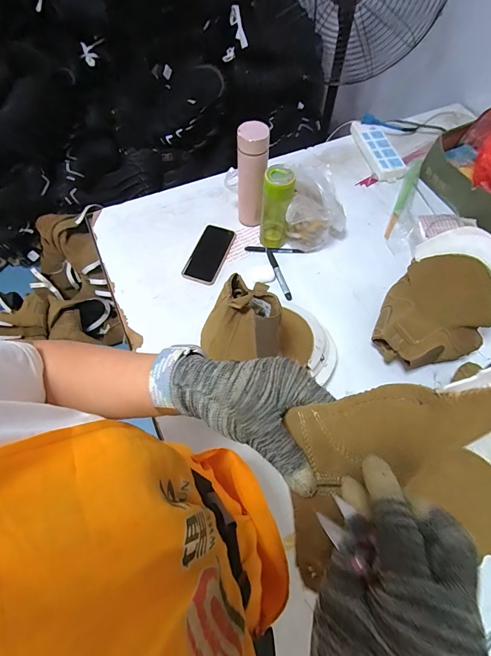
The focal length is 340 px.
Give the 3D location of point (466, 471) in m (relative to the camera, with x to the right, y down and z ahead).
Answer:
(0.293, 0.190, 0.450)

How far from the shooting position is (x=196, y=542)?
0.896 feet

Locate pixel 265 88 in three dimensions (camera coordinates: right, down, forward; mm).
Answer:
(96, -1151, 1640)

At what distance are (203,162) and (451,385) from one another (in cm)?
156.9

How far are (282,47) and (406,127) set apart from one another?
806mm

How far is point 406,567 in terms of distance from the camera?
0.173 m

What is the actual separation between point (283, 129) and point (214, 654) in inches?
79.74

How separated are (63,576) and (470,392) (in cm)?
23.9

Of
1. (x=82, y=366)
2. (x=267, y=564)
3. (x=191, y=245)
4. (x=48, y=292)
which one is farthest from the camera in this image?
(x=48, y=292)

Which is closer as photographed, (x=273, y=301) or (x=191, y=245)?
(x=273, y=301)

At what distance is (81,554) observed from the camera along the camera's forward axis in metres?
0.187

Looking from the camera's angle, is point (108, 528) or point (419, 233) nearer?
point (108, 528)

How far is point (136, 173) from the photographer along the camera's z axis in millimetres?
1462

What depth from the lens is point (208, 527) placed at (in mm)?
296

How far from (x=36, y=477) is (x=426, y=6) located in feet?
4.879

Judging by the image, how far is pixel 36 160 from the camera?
4.750ft

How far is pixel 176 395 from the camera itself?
28.2 cm

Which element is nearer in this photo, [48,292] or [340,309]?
[340,309]

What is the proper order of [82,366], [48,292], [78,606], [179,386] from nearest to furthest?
[78,606] < [179,386] < [82,366] < [48,292]

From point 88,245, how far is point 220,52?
3.506ft

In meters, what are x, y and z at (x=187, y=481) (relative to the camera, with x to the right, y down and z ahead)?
(-0.054, 0.143, 0.317)

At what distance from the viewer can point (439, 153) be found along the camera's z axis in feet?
2.897

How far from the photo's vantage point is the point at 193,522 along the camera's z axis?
10.68 inches
